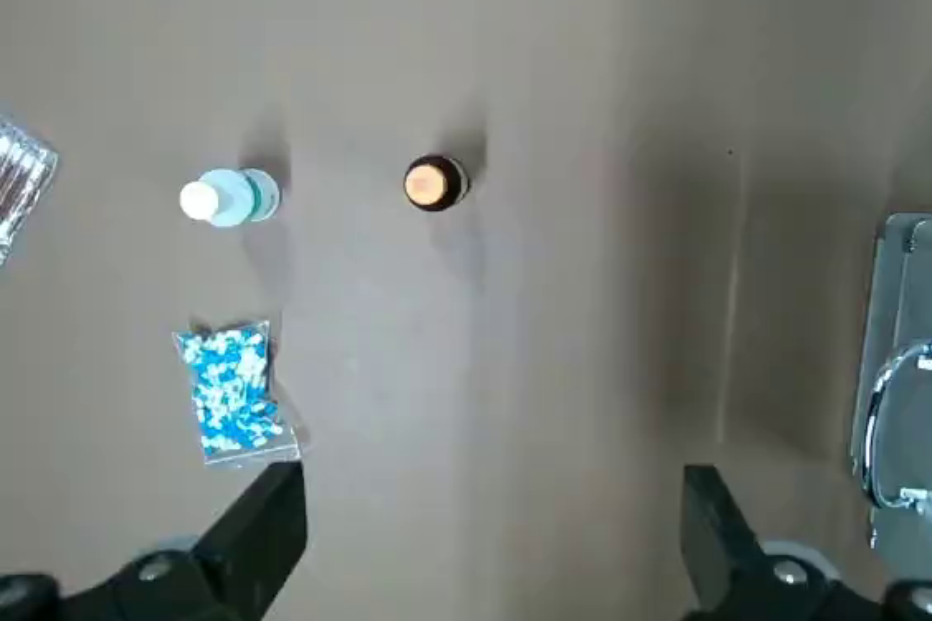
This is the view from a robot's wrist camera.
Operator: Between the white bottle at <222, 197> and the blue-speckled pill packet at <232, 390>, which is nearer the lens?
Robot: the white bottle
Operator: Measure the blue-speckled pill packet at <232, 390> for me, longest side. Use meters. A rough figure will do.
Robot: 0.13 meters
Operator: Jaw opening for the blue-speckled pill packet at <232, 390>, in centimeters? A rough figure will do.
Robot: 8 centimeters
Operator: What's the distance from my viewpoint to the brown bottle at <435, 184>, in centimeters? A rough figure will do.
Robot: 47 centimeters
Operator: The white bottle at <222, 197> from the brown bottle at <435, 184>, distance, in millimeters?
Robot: 164 millimeters
